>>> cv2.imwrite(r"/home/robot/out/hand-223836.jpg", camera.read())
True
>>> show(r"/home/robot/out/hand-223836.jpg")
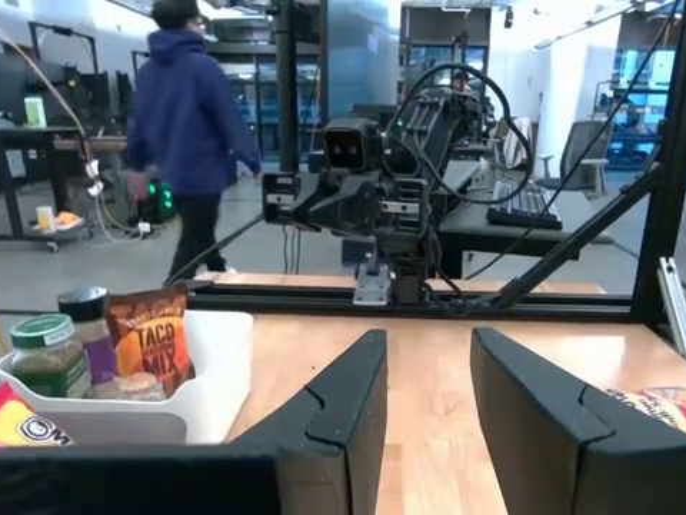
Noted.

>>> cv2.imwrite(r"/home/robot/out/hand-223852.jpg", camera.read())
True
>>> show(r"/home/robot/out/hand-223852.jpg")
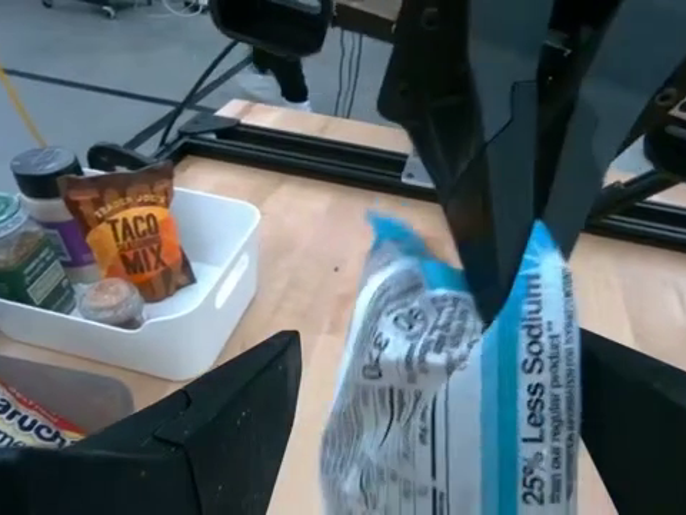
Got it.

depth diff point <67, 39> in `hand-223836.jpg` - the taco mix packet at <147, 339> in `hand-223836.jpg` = 404 centimetres
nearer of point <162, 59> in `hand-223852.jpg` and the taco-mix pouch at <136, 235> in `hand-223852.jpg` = the taco-mix pouch at <136, 235> in `hand-223852.jpg`
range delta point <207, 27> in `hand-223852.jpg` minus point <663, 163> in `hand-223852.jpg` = 344 centimetres
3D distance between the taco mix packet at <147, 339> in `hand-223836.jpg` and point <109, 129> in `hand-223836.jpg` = 473 centimetres
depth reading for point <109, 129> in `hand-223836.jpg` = 454 centimetres
